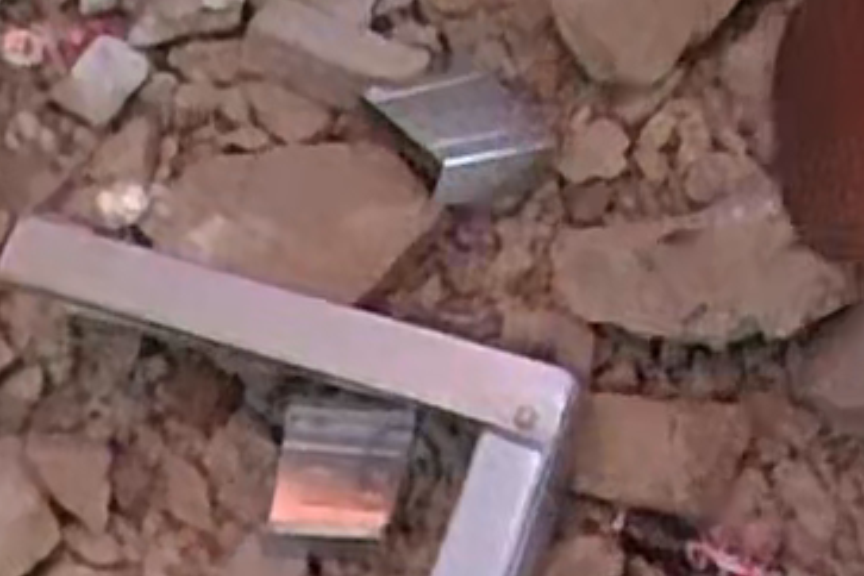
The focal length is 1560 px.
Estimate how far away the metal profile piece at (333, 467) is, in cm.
82.9
